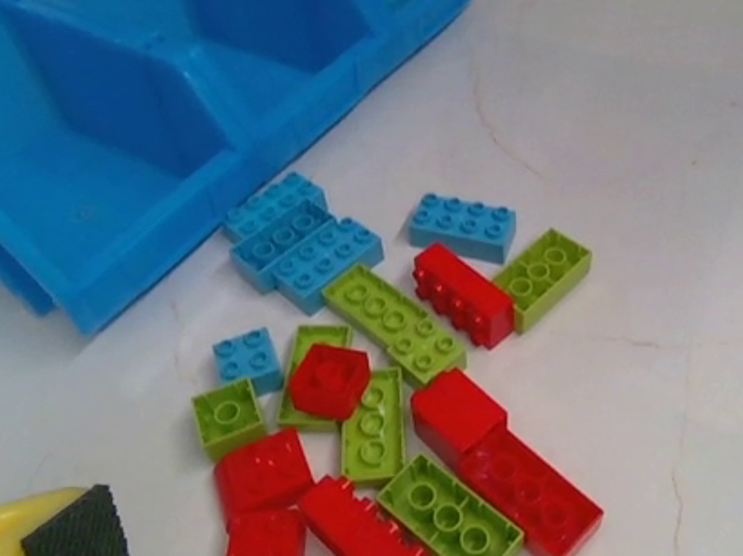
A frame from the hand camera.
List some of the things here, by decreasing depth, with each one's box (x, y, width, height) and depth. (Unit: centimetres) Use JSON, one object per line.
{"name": "blue toy brick", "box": [223, 171, 106, 72], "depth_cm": 47.0}
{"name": "blue toy brick", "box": [409, 194, 107, 69], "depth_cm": 44.9}
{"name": "blue toy brick", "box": [231, 200, 103, 93], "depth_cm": 44.4}
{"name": "blue toy brick", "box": [274, 218, 109, 98], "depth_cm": 42.9}
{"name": "green toy brick", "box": [494, 229, 98, 104], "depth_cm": 42.5}
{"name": "green toy brick", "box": [276, 325, 76, 107], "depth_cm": 41.3}
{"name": "green toy brick", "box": [323, 265, 144, 122], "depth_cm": 41.1}
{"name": "red toy brick", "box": [412, 243, 102, 106], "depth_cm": 39.6}
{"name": "blue toy brick", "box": [213, 329, 70, 67], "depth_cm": 39.0}
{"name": "green toy brick", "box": [193, 380, 74, 82], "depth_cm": 37.5}
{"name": "green toy brick", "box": [342, 367, 63, 118], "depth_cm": 36.8}
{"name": "red toy brick", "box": [291, 343, 80, 77], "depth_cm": 36.3}
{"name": "red toy brick", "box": [411, 369, 96, 100], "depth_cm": 35.1}
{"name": "red toy brick", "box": [214, 429, 100, 98], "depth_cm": 34.8}

